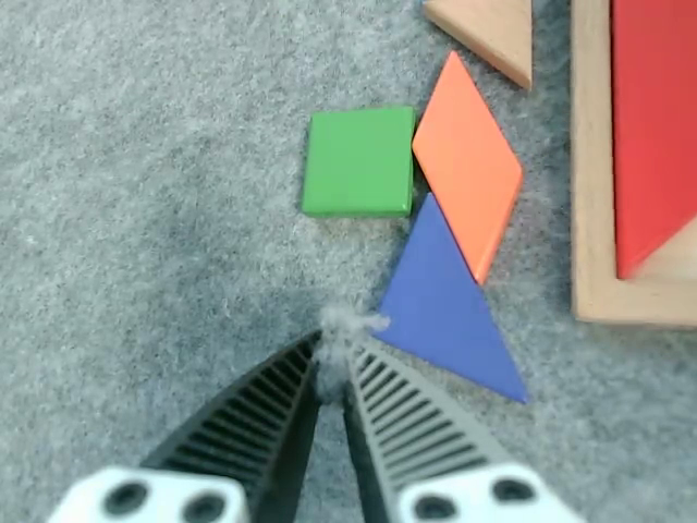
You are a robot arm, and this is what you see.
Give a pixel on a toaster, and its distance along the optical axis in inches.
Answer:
The camera can't see the toaster from here.
Give a pixel on a blue triangle, and its distance along the optical axis in inches.
Answer:
(441, 309), 5 inches
